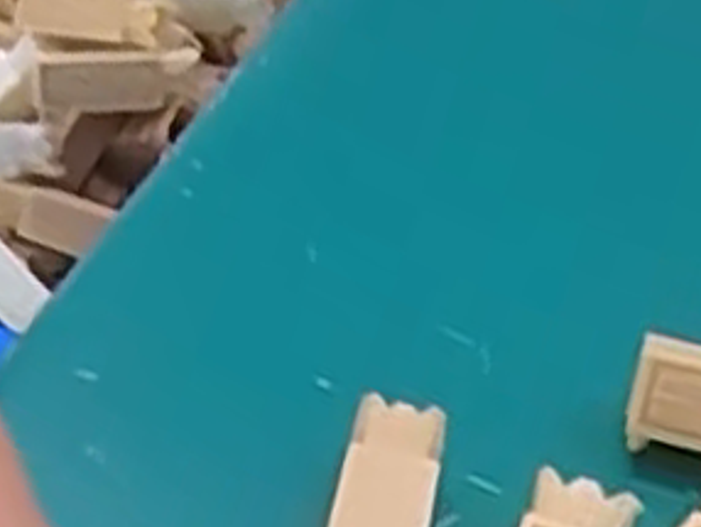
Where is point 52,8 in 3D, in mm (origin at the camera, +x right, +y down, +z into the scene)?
(-115, -99, 649)

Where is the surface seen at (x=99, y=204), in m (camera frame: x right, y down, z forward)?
(-0.097, -0.023, 0.651)

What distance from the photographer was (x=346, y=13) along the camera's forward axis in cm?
66.3

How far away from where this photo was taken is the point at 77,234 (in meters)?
0.626

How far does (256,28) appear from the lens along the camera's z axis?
27.55 inches

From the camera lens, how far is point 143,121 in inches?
24.79

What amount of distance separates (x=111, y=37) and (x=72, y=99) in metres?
0.031

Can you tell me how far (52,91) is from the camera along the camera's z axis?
62.0 centimetres

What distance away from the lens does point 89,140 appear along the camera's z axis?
646mm

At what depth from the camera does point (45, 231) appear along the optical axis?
62.5cm

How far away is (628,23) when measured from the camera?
0.580 metres

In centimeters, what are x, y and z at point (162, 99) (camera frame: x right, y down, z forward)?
(-7.0, -6.1, 62.4)

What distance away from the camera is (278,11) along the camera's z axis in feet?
2.315
